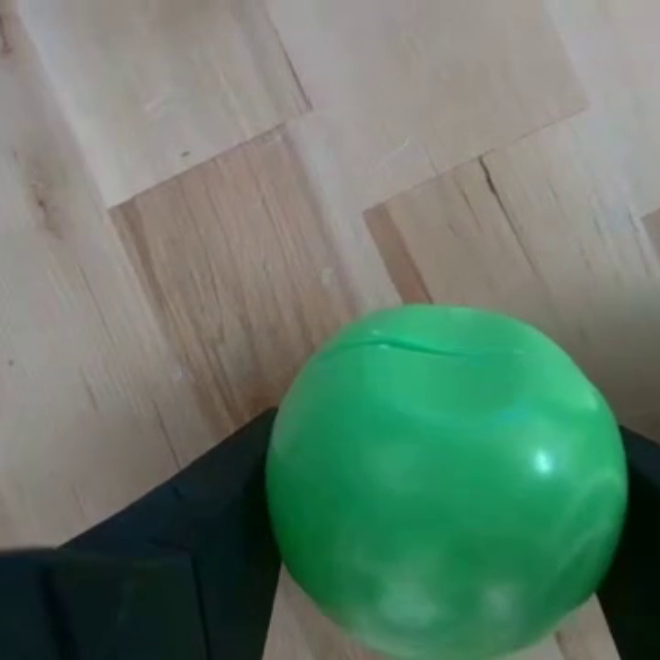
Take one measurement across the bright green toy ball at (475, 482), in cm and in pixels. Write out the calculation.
Actual span ≈ 4.6 cm
Opposite edges: (268, 482), (626, 482)
Span in pixels = 626 − 268 = 358 px
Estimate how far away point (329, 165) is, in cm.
11.1
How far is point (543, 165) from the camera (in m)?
0.109
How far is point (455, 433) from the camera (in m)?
0.071
